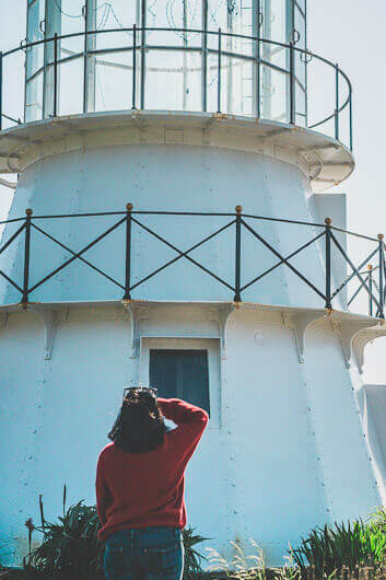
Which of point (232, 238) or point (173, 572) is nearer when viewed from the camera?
point (173, 572)

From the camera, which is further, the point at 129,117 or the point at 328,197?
the point at 328,197

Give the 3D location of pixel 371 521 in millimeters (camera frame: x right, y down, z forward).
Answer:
(2576, 3340, 13692)

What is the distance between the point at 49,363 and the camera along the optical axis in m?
13.7

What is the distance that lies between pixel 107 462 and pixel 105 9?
33.4ft

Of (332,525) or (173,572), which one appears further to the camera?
(332,525)

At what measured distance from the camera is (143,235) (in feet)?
46.3

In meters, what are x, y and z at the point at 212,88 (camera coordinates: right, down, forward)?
(0.32, -3.31, 15.56)

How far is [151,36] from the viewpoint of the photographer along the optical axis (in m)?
14.2

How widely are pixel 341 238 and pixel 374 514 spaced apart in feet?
15.6

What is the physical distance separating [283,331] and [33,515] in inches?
173

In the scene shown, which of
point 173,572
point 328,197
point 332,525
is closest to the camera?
point 173,572

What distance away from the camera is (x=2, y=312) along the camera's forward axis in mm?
14372

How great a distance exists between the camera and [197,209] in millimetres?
14247

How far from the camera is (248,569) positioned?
11.1 meters

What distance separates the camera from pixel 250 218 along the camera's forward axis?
13760mm

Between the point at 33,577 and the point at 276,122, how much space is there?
7.24m

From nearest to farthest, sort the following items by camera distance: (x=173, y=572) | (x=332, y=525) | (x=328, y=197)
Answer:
(x=173, y=572) → (x=332, y=525) → (x=328, y=197)

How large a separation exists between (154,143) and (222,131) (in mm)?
1057

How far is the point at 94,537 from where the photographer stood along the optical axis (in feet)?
39.2

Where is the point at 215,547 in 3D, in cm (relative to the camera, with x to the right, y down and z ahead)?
(30, 338, 1249)

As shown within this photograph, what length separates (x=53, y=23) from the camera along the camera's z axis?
1479 centimetres

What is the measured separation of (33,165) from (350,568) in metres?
8.19
